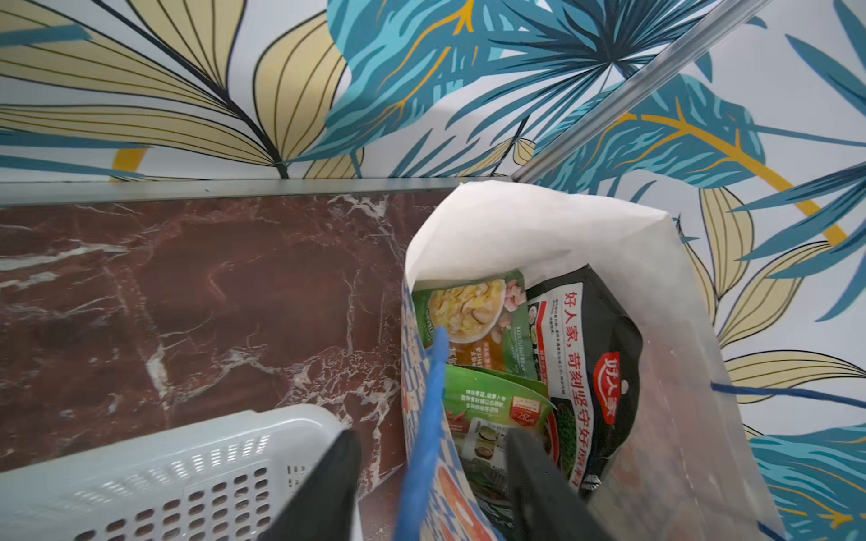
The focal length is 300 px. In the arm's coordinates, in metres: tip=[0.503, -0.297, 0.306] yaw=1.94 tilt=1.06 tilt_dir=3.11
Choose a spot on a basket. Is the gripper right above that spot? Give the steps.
Basket: pixel (203, 481)
Where the gripper would land: (293, 435)
Offset right in the picture ≈ -0.050 m
Offset up in the picture ≈ -0.032 m
Picture right, in the arm's axes = (cos(yaw), sin(yaw)) = (cos(1.94), sin(1.94)) = (-0.361, 0.933)
Picture up, in the arm's axes = (-sin(yaw), cos(yaw)) = (-0.933, -0.361)
Move = offset right * picture right + offset up * picture up = -0.050 * (-0.361, 0.933) + (-0.032) * (-0.933, -0.361) = (0.048, -0.035) m
New position = tip + move = (0.503, -0.297) + (0.048, -0.035) = (0.551, -0.332) m
Length of the move = sqrt(0.048^2 + (-0.035)^2) = 0.059 m
Lined up (within 0.02 m)? 0.059 >= 0.02, so no
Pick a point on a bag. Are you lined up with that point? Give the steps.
Bag: pixel (488, 217)
Where the gripper would land: (293, 435)
Offset right in the picture ≈ 0.108 m
Offset up in the picture ≈ 0.163 m
Picture right, in the arm's axes = (cos(yaw), sin(yaw)) = (cos(1.94), sin(1.94)) = (-0.361, 0.933)
Picture up, in the arm's axes = (-sin(yaw), cos(yaw)) = (-0.933, -0.361)
Move = offset right * picture right + offset up * picture up = 0.108 * (-0.361, 0.933) + 0.163 * (-0.933, -0.361) = (-0.191, 0.042) m
New position = tip + move = (0.503, -0.297) + (-0.191, 0.042) = (0.312, -0.255) m
Length of the move = sqrt((-0.191)^2 + 0.042^2) = 0.196 m
Lined up (within 0.02 m)? 0.196 >= 0.02, so no
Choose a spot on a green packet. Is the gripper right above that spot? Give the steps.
Green packet: pixel (482, 314)
Where the gripper would land: (293, 435)
Offset right in the picture ≈ 0.185 m
Offset up in the picture ≈ 0.118 m
Picture right, in the arm's axes = (cos(yaw), sin(yaw)) = (cos(1.94), sin(1.94)) = (-0.361, 0.933)
Picture up, in the arm's axes = (-sin(yaw), cos(yaw)) = (-0.933, -0.361)
Move = offset right * picture right + offset up * picture up = 0.185 * (-0.361, 0.933) + 0.118 * (-0.933, -0.361) = (-0.177, 0.130) m
New position = tip + move = (0.503, -0.297) + (-0.177, 0.130) = (0.326, -0.167) m
Length of the move = sqrt((-0.177)^2 + 0.130^2) = 0.220 m
Lined up (within 0.02 m)? 0.220 >= 0.02, so no
